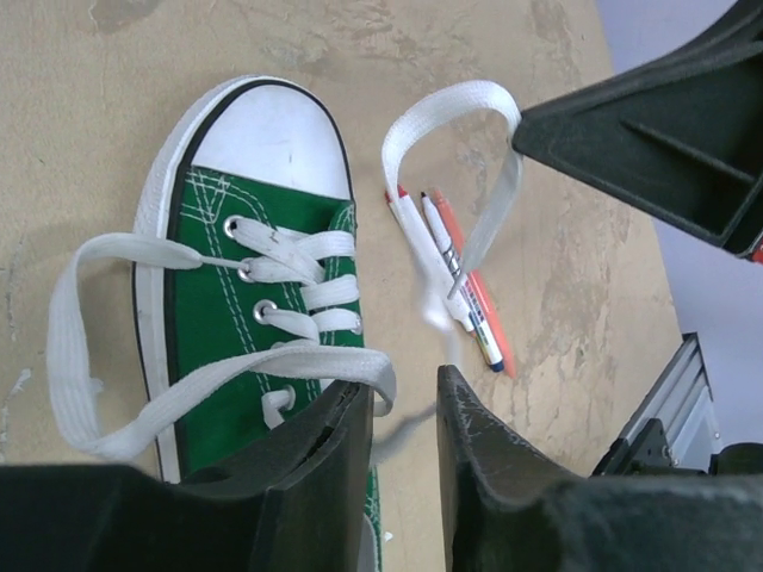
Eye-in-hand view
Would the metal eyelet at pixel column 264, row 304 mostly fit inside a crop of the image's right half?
No.
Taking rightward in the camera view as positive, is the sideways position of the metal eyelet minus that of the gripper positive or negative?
Negative.
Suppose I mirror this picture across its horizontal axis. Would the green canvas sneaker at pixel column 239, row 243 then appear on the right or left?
Left.
